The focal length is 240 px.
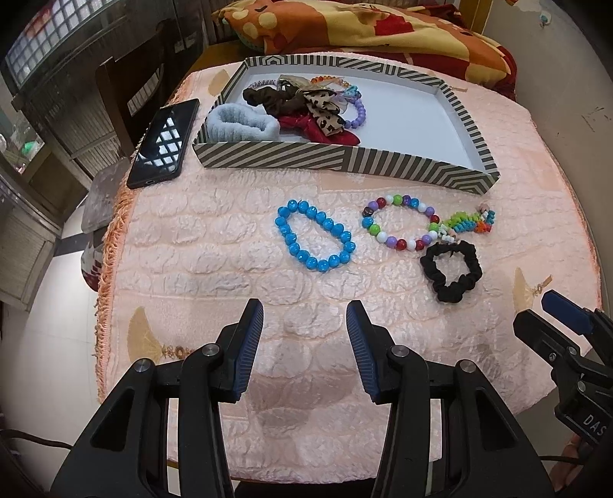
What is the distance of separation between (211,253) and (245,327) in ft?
0.375

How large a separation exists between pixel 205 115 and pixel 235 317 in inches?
10.61

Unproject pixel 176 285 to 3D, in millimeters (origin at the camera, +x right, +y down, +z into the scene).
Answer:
(-108, 30, 179)

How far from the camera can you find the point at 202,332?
0.165 metres

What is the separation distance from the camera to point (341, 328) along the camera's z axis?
6.61 inches

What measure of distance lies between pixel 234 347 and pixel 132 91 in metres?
0.481

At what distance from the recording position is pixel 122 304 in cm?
16.9

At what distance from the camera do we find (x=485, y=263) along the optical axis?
0.609ft

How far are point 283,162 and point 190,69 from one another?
418 millimetres

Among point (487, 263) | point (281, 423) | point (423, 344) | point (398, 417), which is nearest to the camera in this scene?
point (398, 417)

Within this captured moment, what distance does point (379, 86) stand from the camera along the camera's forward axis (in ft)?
0.957

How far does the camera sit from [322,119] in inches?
8.44

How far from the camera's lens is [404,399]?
0.178ft

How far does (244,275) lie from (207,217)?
0.068 m

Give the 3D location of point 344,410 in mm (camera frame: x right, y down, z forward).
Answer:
(30, 118, 144)

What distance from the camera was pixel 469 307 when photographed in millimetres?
170

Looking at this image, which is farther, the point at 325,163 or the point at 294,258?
the point at 325,163

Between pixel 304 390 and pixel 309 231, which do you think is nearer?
pixel 304 390

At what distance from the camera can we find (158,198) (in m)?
0.211

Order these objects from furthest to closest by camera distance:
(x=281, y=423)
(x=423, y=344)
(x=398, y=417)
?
(x=423, y=344)
(x=281, y=423)
(x=398, y=417)

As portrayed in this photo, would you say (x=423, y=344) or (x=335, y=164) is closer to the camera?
(x=423, y=344)

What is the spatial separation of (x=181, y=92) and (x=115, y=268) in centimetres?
29.4

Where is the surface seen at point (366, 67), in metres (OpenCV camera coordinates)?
(0.099, -0.288, 0.280)
